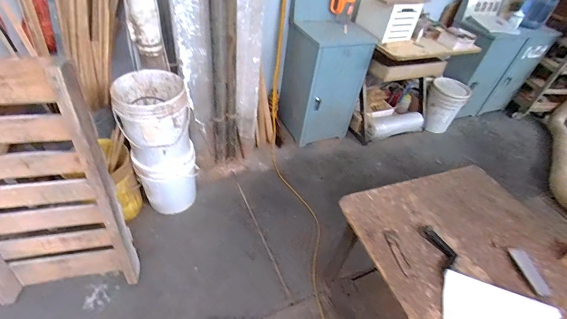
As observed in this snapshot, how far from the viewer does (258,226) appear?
66.18 inches

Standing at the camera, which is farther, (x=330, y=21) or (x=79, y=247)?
(x=330, y=21)

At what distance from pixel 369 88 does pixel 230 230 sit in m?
1.552

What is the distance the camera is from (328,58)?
1733mm

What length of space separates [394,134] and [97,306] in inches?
84.72

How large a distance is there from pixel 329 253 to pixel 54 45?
1650 mm

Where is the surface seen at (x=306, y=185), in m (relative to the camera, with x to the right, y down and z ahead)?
(0.150, 0.170, 1.956)

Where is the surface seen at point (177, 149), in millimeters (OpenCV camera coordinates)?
(-491, -45, 1398)

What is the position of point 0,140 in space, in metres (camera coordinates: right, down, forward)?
(-0.902, -0.060, 0.961)

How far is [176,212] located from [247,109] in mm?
690

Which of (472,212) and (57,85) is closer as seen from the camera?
(57,85)

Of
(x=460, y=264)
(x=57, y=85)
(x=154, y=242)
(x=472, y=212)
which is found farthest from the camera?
(x=154, y=242)

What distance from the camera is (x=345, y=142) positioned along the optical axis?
2.181 meters

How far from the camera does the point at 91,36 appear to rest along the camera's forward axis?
1.335m

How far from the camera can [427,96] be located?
2.428 metres

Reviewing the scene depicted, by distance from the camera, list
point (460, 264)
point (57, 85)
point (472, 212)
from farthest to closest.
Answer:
point (472, 212)
point (460, 264)
point (57, 85)

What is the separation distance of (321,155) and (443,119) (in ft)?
3.903

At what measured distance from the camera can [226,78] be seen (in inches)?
59.92

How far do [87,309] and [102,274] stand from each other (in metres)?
0.150

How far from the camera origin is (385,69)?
79.70 inches

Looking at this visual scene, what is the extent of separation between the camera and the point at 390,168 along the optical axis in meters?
2.100

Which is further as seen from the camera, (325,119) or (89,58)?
(325,119)

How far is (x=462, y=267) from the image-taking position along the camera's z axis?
936 millimetres
